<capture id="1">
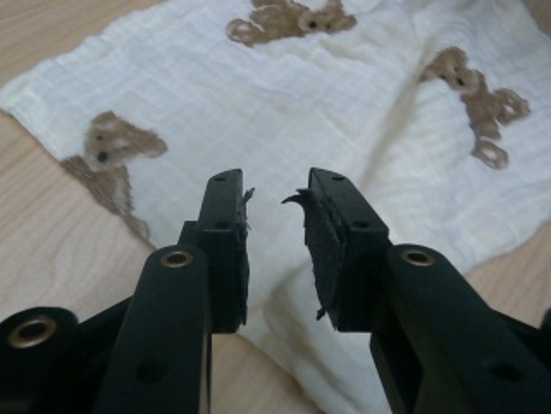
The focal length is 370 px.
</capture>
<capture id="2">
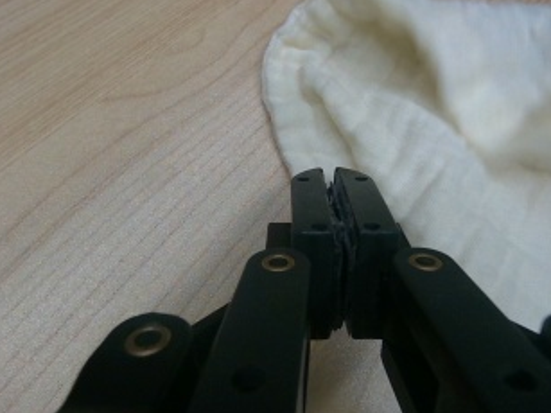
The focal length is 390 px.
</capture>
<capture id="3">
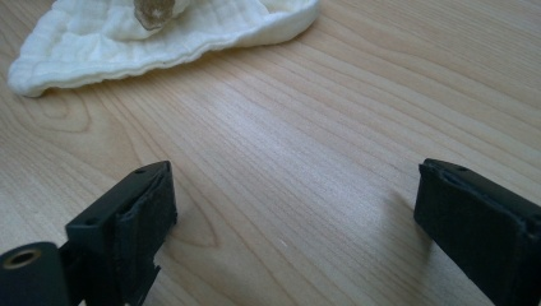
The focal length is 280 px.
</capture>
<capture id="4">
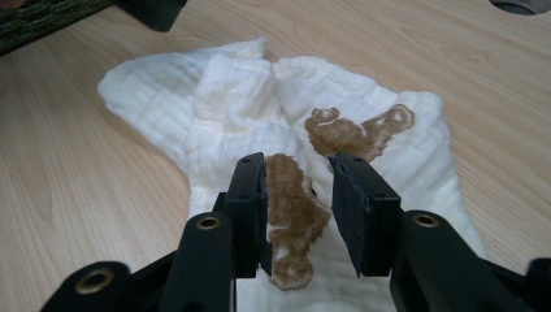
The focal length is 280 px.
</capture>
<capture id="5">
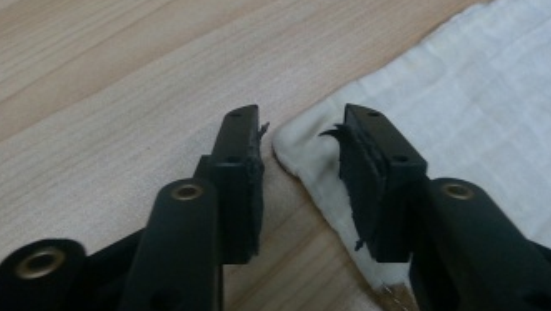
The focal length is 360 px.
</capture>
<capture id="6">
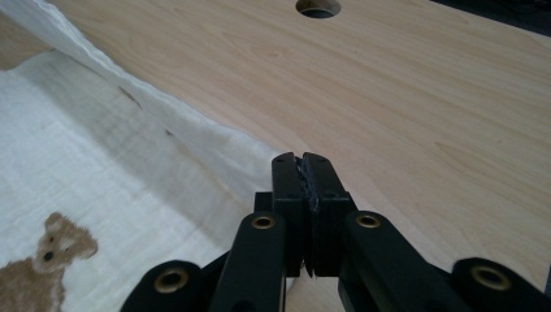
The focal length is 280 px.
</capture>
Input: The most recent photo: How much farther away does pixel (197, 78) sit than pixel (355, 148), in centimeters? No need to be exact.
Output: Pixel (197, 78) sits 4 centimetres further back.
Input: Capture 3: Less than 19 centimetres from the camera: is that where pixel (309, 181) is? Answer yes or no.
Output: yes
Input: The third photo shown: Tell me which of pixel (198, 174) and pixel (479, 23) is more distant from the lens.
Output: I'd go with pixel (479, 23).
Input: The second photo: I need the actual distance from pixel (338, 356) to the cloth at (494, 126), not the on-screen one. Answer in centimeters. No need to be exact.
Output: Around 8 centimetres.
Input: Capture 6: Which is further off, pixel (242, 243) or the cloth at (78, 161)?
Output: The more distant is the cloth at (78, 161).
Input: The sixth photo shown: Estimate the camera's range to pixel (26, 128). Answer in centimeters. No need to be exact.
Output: The depth is 21 centimetres.
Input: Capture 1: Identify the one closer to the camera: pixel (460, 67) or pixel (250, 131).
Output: Pixel (250, 131) is nearer.
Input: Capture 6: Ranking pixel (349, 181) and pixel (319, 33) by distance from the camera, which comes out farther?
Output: pixel (319, 33)
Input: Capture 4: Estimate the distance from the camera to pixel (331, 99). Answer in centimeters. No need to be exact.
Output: Around 20 centimetres.
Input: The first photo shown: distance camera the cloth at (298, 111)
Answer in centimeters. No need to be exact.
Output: It's about 20 centimetres away.
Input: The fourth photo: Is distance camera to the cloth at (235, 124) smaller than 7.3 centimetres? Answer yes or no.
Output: no
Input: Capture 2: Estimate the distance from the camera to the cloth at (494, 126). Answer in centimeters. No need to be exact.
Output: 11 centimetres from the camera.
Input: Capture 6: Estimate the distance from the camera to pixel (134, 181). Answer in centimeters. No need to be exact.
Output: 19 centimetres.
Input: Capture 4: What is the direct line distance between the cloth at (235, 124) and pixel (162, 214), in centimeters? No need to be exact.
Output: It comes to 7 centimetres.
